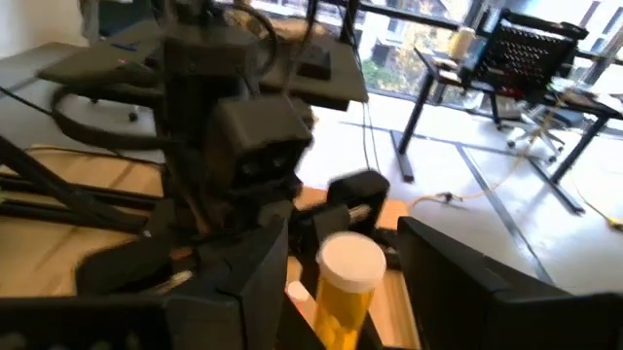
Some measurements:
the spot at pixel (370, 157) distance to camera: 97.3in.
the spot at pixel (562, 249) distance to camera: 80.0in.
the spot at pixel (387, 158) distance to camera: 98.6in.
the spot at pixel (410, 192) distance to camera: 87.0in.
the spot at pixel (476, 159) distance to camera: 109.1in.
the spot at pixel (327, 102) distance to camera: 30.6in.
